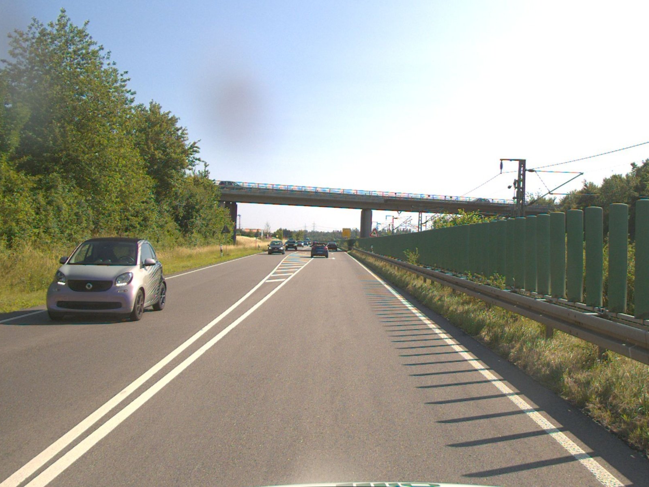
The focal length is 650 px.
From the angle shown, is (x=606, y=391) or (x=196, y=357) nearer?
(x=606, y=391)

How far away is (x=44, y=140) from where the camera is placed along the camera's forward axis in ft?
99.0

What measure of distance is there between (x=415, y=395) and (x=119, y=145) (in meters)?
30.0

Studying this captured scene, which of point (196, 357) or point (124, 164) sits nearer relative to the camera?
point (196, 357)

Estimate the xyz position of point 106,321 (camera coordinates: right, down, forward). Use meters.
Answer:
(-4.15, 1.42, 12.70)

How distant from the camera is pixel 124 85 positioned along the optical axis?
98.3 feet

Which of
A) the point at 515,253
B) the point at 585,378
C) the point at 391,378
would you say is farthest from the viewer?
the point at 515,253

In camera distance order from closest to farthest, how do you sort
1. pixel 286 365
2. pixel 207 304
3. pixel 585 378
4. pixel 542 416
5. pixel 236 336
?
pixel 542 416
pixel 585 378
pixel 286 365
pixel 236 336
pixel 207 304

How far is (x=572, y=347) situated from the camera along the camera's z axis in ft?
29.5

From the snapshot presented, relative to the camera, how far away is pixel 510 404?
6.51 meters

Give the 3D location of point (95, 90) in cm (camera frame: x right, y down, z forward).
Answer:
(-1011, -646, 2941)

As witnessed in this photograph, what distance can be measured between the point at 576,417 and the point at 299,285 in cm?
1840

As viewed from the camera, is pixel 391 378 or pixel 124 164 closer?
pixel 391 378

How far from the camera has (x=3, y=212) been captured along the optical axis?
22.5m

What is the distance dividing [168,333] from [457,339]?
4832 mm

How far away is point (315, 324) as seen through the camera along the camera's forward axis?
12.5 metres

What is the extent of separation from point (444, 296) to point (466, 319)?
591cm

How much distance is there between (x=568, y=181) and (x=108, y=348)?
39.4 metres

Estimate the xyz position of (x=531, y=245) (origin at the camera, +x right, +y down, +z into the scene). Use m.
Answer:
(3.44, 0.03, 10.77)

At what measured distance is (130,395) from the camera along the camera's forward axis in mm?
6698

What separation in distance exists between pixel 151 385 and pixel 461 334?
598 cm

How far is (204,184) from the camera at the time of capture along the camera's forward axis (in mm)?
68122

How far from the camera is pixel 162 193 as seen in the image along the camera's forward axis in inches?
1785
